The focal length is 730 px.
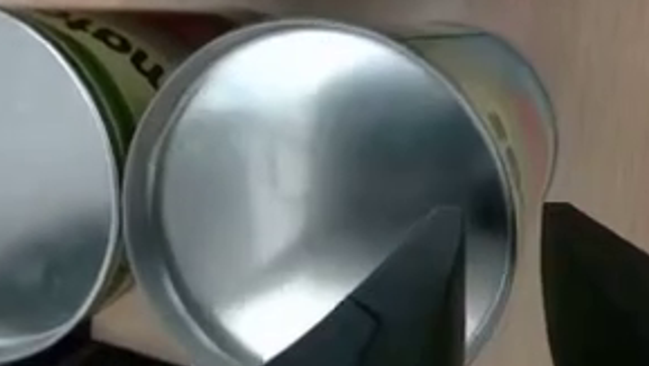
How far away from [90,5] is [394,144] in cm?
21.4

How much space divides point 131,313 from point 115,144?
0.449 feet

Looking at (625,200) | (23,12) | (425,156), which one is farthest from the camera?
(625,200)

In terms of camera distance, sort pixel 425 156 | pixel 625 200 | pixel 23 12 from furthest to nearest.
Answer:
pixel 625 200 → pixel 23 12 → pixel 425 156

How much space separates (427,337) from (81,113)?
8.2 cm

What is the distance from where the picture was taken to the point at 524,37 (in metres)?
0.191

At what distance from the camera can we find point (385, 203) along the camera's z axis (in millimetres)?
114

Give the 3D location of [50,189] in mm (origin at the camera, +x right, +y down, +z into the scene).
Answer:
(-46, 1, 132)

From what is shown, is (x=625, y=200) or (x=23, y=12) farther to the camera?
(x=625, y=200)

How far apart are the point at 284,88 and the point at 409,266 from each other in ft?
0.141

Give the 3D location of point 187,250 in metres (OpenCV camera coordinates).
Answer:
(-0.022, 0.011, 0.126)

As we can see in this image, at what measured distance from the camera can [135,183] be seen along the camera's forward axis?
4.93 inches

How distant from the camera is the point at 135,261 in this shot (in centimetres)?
12.7

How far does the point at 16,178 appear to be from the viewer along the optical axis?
134 mm

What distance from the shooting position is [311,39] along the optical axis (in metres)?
0.113

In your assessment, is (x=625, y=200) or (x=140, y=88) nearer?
(x=140, y=88)

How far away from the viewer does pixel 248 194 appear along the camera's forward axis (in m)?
0.121

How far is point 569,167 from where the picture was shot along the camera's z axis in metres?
0.194

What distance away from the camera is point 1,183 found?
13.6 centimetres

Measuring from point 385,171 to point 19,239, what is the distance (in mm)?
67

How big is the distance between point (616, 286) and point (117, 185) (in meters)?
0.083

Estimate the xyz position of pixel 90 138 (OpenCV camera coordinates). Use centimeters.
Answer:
(-3.8, -0.8, 12.8)
